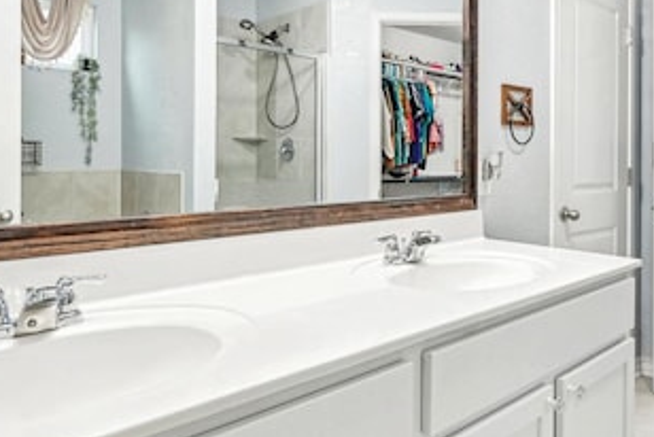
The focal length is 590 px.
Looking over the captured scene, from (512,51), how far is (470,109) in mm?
380

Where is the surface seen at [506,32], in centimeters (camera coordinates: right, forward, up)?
(66, 202, 68)

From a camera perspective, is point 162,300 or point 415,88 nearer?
point 162,300

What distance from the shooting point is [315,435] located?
853 mm

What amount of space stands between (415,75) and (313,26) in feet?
1.29

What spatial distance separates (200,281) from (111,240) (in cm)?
21

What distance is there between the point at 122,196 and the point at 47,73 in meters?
0.27

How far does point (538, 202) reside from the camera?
7.37 ft

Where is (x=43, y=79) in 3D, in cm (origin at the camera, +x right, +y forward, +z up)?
(-53, 113, 27)

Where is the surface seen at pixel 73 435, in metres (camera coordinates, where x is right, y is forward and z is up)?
(-0.25, 0.64, -0.21)

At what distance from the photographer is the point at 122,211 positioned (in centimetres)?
122

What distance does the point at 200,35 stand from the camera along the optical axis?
4.40 feet

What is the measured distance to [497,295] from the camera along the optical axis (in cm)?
118

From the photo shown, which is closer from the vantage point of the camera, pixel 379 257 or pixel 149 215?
pixel 149 215

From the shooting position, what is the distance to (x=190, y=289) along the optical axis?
128 centimetres

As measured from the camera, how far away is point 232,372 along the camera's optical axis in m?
0.80

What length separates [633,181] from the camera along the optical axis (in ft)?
9.62

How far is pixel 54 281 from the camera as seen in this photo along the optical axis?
1.12m

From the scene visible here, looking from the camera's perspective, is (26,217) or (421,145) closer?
(26,217)

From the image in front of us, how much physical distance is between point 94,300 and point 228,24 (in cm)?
68

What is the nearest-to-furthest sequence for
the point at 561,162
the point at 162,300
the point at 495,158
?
the point at 162,300, the point at 495,158, the point at 561,162

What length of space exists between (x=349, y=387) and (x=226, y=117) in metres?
0.75

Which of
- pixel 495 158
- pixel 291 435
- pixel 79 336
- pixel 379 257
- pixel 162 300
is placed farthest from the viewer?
pixel 495 158
